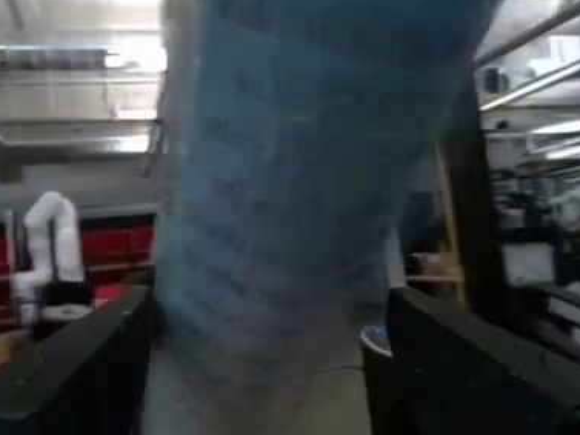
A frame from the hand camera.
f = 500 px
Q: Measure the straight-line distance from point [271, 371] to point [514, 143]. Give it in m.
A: Around 4.981 meters.
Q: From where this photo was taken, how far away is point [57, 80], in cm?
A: About 406.8 centimeters.
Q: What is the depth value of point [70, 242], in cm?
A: About 222.9 centimeters.
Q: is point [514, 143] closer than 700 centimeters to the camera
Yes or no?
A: Yes
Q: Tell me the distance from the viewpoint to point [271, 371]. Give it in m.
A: The depth is 0.106 meters.
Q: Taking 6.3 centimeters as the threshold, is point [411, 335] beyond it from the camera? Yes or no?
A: Yes
